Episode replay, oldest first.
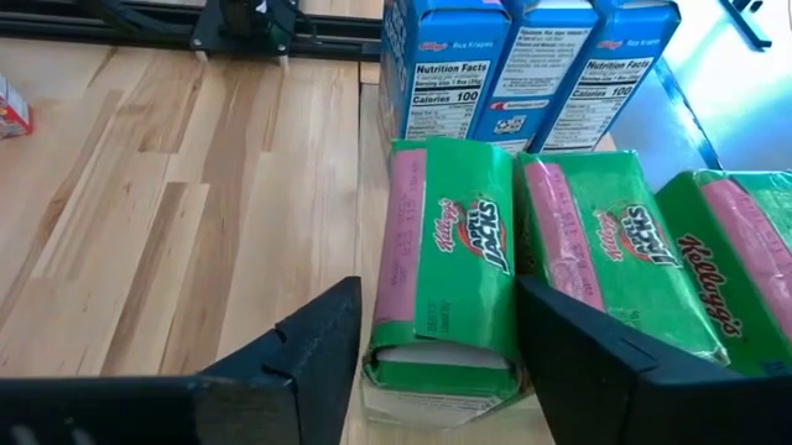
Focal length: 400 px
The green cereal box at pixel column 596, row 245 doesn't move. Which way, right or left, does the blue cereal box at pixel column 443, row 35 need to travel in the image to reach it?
right
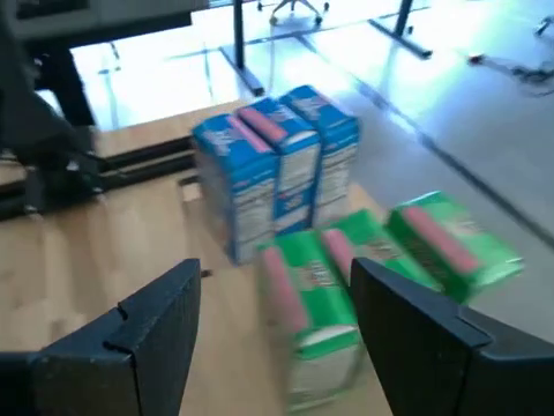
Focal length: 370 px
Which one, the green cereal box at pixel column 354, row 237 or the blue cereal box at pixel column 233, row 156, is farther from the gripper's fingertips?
blue cereal box
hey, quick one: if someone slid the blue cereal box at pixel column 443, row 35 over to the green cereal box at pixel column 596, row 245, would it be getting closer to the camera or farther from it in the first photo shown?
closer
